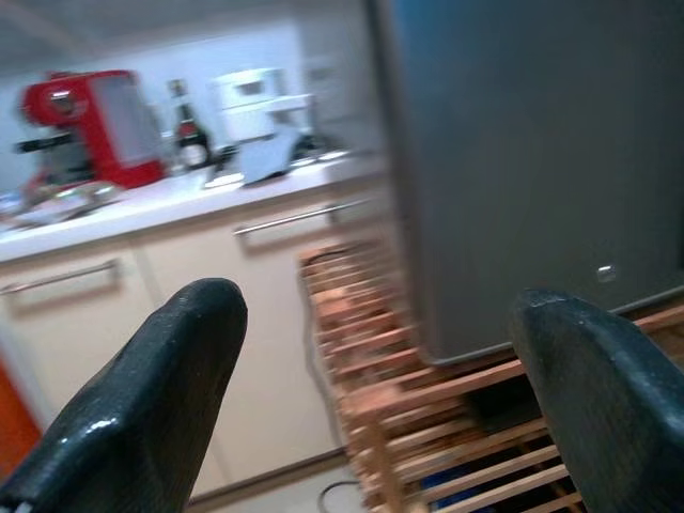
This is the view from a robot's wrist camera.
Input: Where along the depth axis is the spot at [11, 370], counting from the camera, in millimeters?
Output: Estimated at 873 millimeters.
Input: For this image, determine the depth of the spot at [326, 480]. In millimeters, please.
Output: 1098 millimeters or so.
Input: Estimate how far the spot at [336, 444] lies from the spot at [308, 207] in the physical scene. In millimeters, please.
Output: roughly 628 millimeters
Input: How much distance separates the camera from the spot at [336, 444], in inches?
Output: The spot at [336, 444] sits about 44 inches away.
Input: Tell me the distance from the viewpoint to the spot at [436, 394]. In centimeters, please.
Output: 47 centimeters from the camera.
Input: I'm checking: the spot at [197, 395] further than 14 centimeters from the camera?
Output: no
